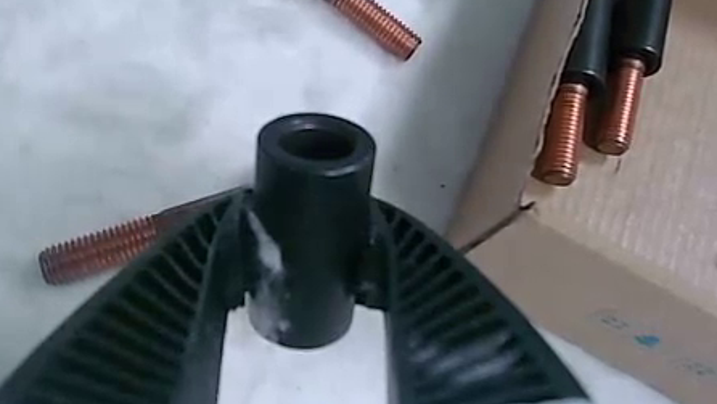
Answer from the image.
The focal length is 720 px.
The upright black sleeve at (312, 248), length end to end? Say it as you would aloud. Four centimetres.
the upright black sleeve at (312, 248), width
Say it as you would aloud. Two centimetres.
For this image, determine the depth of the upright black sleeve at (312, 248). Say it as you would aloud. Twelve centimetres.
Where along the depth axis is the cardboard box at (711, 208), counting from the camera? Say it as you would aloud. Twenty-two centimetres.
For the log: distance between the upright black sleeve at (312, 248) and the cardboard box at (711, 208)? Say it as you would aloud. Sixteen centimetres.
